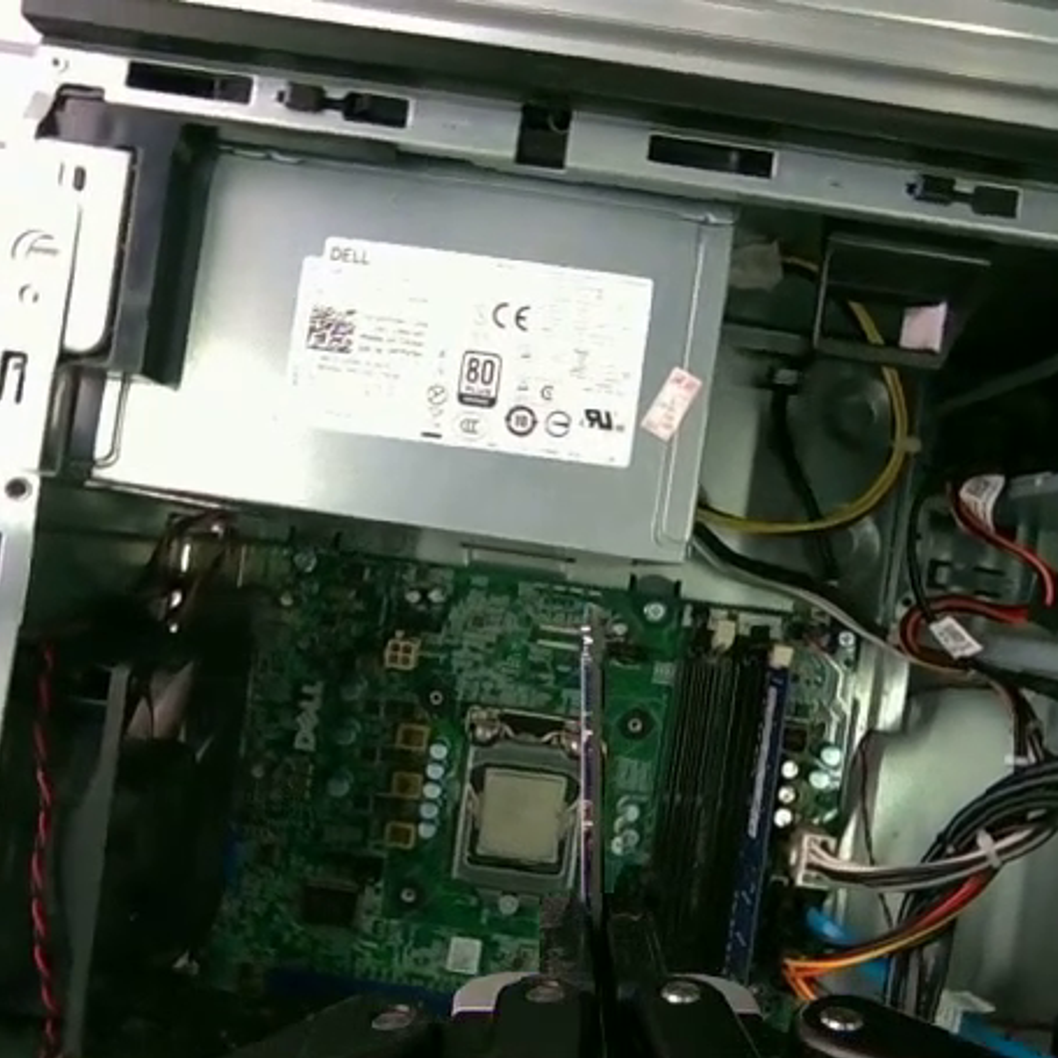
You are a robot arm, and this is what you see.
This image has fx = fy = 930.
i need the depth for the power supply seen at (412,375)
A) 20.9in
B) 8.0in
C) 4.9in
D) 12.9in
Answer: B
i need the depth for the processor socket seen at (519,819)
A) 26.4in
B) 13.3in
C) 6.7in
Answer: B
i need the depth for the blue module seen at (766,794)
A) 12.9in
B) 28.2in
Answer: A
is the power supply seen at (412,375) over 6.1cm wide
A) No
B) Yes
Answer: B
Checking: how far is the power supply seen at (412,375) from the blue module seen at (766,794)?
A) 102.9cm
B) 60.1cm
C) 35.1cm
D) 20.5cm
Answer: D
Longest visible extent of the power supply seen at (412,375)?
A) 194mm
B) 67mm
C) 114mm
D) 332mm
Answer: C
